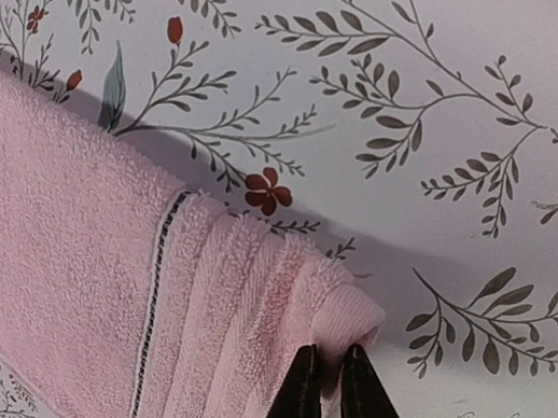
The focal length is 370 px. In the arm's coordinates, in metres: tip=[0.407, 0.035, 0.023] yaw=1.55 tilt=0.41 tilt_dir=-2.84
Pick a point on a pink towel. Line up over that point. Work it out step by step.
Pink towel: pixel (149, 310)
Spot straight below the gripper: (329, 358)
Offset right in the picture ≈ -0.064 m
Offset up in the picture ≈ 0.005 m
Picture right, in the arm's axes = (cos(yaw), sin(yaw)) = (cos(1.55), sin(1.55)) = (0.021, 1.000)
Picture up, in the arm's axes = (-sin(yaw), cos(yaw)) = (-1.000, 0.021)
Move = offset right · picture right + offset up · picture up = -0.064 · (0.021, 1.000) + 0.005 · (-1.000, 0.021) = (-0.006, -0.064) m
Goal = tip + move = (0.407, 0.035) + (-0.006, -0.064) = (0.401, -0.029) m
Length of the move = √((-0.006)² + (-0.064)²) = 0.064 m
Lined up before the move (within 0.02 m)? 0.064 ≥ 0.02, so no
